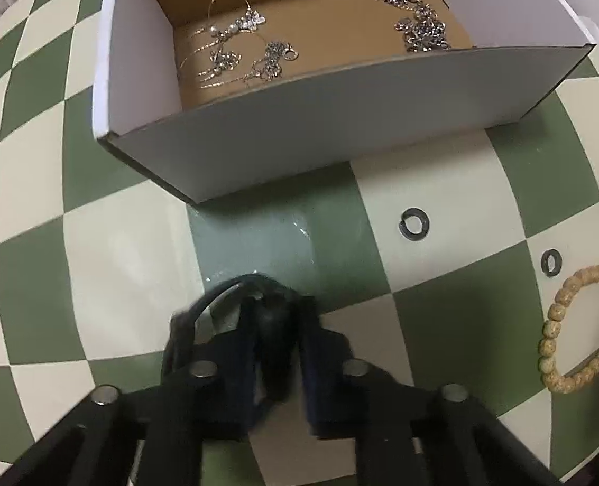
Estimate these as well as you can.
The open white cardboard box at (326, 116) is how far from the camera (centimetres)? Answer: 9.6cm
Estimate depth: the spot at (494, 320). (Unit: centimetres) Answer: 12.9cm
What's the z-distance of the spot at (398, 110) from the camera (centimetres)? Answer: 10.3cm
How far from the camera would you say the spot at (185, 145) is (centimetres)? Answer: 8.8cm
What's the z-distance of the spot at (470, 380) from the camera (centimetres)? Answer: 12.6cm
